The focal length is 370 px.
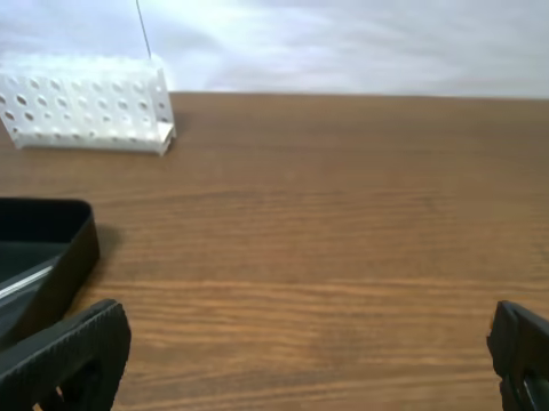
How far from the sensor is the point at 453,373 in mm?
229

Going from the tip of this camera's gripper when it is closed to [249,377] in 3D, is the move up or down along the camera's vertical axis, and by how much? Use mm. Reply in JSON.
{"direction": "down", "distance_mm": 78}

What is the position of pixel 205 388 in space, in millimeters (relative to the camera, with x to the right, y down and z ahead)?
(-42, 112, 230)

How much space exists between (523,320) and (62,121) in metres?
0.48

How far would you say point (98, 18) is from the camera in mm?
541

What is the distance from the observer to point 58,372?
7.4 centimetres

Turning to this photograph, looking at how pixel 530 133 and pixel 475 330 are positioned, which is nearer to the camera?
pixel 475 330

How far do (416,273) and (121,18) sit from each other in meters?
0.52

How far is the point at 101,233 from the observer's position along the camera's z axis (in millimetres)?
345

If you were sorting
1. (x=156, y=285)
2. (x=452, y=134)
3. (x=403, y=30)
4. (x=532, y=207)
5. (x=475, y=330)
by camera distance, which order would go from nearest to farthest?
(x=475, y=330), (x=156, y=285), (x=532, y=207), (x=452, y=134), (x=403, y=30)

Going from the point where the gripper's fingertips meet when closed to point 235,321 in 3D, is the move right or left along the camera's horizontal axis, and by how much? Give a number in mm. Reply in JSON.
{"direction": "left", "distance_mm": 37}

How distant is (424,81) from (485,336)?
0.44 meters

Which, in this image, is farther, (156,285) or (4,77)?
(4,77)

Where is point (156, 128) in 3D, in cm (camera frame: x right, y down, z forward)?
(-13.3, -8.7, 43.8)

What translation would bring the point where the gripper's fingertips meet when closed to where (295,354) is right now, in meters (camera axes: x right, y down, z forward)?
(0.004, 0.069, 0.149)

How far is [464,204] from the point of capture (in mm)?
366

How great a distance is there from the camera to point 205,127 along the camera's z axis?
1.658 ft

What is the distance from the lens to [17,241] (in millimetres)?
337

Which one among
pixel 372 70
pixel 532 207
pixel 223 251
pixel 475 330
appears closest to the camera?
pixel 475 330

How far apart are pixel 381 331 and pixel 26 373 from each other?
0.752 ft

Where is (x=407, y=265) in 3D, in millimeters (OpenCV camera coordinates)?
(112, 50, 304)

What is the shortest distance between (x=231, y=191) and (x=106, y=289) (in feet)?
0.49

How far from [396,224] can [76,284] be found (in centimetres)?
26.9

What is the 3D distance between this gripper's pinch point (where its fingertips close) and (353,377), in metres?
0.16

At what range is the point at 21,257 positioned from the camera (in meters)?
0.32

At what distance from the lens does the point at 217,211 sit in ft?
1.20
